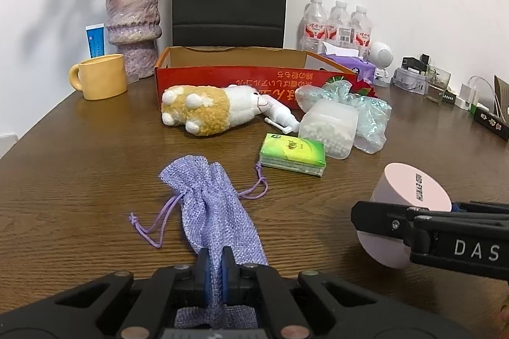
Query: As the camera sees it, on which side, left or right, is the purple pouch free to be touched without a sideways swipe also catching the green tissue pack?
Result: left
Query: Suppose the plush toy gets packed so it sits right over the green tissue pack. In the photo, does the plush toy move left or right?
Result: right
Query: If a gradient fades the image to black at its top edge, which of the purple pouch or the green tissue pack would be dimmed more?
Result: the green tissue pack
